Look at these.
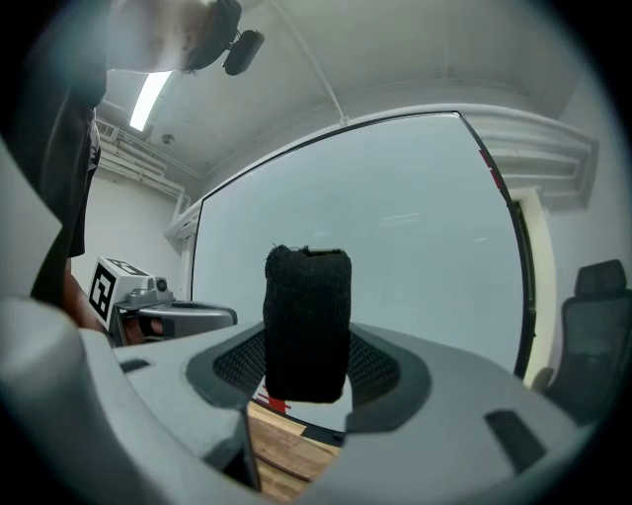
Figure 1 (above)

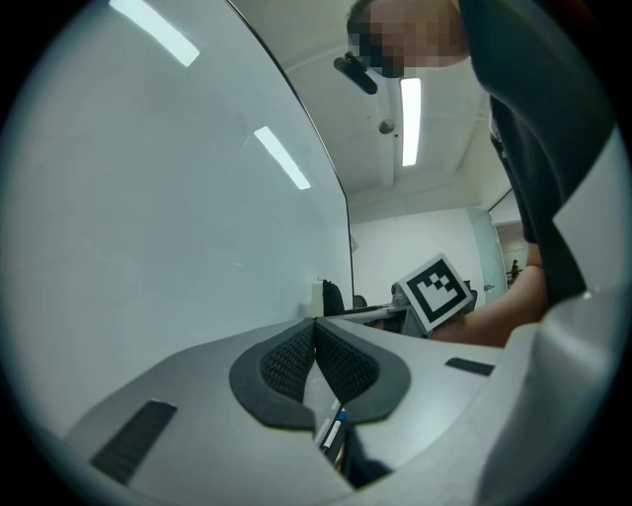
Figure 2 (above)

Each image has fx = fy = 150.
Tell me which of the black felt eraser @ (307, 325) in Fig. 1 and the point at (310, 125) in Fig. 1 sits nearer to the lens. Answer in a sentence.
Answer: Of the black felt eraser @ (307, 325) in Fig. 1 and the point at (310, 125) in Fig. 1, the one in front from the camera's view is the black felt eraser @ (307, 325) in Fig. 1.
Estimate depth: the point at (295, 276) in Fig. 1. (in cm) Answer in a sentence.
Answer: The point at (295, 276) in Fig. 1 is at a depth of 9.2 cm.
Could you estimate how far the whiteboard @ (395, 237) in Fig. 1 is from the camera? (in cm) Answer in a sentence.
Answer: Looking through the camera, the whiteboard @ (395, 237) in Fig. 1 is about 30.9 cm away.
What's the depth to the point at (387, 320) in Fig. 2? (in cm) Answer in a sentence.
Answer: The camera is separated from the point at (387, 320) in Fig. 2 by 15.9 cm.
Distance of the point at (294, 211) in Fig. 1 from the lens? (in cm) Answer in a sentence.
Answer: The camera is separated from the point at (294, 211) in Fig. 1 by 44.1 cm.
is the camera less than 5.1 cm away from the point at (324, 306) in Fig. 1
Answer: Nope.
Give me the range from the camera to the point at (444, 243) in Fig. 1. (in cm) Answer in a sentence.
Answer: The depth of the point at (444, 243) in Fig. 1 is 25.9 cm.
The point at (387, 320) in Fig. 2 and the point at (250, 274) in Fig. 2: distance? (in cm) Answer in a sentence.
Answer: A straight line from the point at (387, 320) in Fig. 2 to the point at (250, 274) in Fig. 2 would be 16.3 cm long.
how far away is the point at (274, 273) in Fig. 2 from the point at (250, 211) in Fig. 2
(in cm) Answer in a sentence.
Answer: Going straight from the point at (250, 211) in Fig. 2 to the point at (274, 273) in Fig. 2 covers 7.5 cm.
